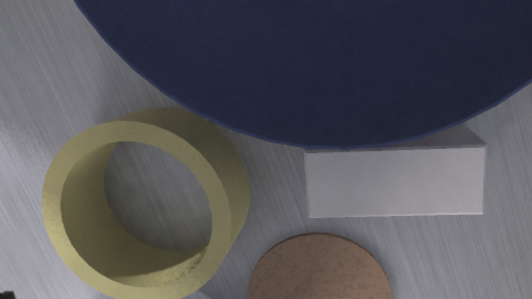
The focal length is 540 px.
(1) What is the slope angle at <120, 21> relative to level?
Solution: about 77°
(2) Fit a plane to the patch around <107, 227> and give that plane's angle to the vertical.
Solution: about 0°
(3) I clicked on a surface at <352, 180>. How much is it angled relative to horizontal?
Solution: about 0°
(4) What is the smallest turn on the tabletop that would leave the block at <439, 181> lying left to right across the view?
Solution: about 4°
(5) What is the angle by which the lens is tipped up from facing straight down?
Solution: about 15°
